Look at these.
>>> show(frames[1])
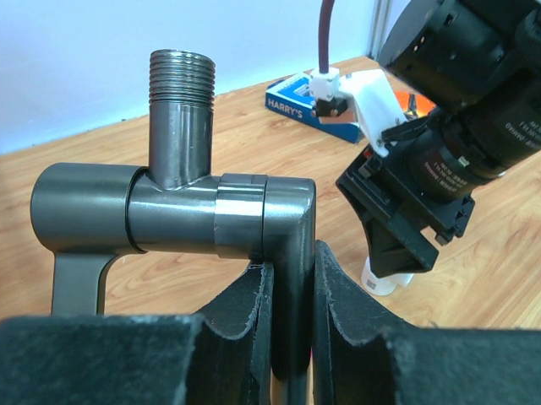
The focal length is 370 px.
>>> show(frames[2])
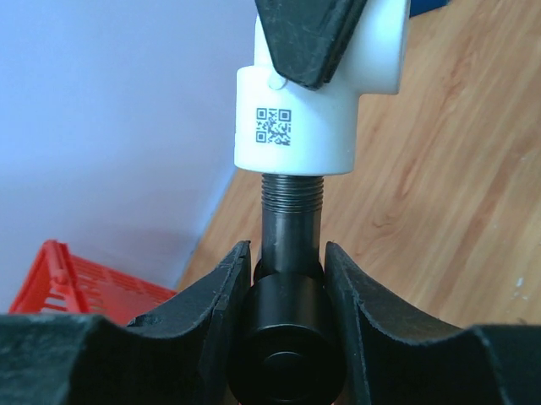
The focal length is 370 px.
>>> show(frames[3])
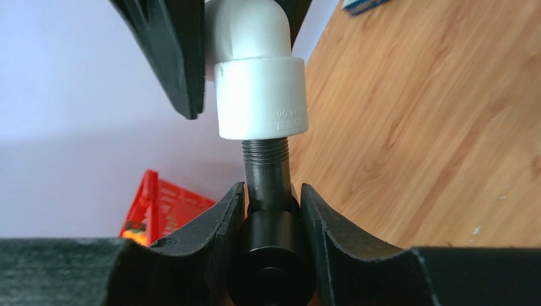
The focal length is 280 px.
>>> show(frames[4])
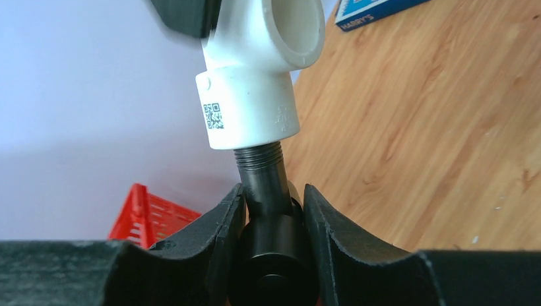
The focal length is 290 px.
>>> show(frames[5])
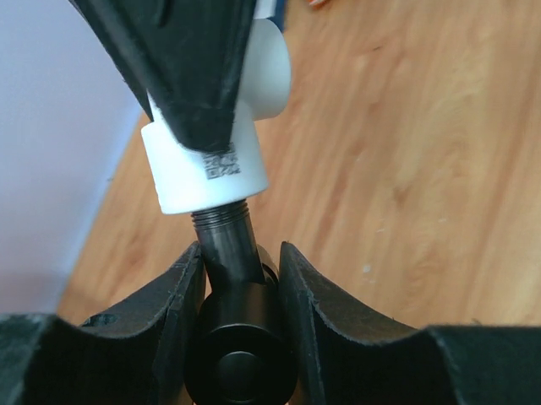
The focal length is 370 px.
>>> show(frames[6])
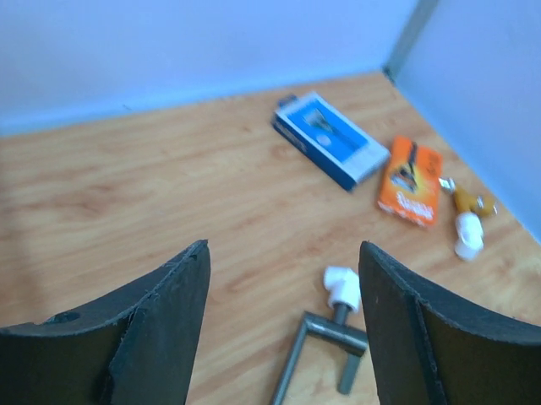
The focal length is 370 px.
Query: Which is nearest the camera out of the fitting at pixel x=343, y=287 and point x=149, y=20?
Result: the fitting at pixel x=343, y=287
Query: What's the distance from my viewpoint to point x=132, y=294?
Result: approximately 3.6 inches
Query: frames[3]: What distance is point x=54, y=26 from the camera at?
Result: approximately 19.6 inches
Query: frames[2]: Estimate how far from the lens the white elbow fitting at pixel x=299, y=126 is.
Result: approximately 3.9 inches
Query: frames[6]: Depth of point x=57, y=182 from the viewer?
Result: approximately 20.3 inches
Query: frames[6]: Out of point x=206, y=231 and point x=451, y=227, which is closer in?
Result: point x=206, y=231
